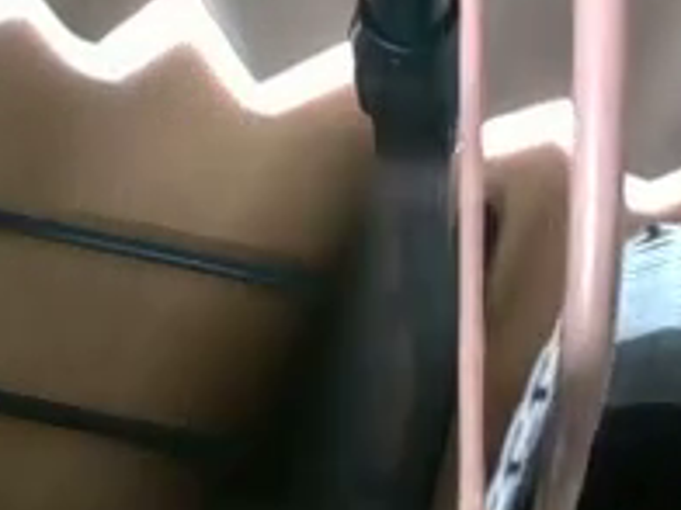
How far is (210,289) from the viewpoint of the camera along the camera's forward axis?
1063 mm

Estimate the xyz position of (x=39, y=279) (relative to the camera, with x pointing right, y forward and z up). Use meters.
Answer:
(-0.258, 1.077, -0.020)

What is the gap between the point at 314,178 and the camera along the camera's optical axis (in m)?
1.074

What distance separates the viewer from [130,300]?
1067 mm

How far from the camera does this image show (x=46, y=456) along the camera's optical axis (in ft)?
3.436

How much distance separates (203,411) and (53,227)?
212 millimetres

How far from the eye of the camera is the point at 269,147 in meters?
1.079

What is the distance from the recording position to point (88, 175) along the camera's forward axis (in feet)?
3.570

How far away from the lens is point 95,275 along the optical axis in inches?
42.24

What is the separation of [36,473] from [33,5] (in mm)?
423

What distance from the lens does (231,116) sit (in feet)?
3.562

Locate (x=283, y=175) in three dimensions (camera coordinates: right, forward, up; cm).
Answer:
(-4.9, 107.4, 7.4)

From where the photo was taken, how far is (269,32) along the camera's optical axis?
3.394ft

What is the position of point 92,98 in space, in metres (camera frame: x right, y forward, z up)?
(-0.222, 1.100, 0.145)
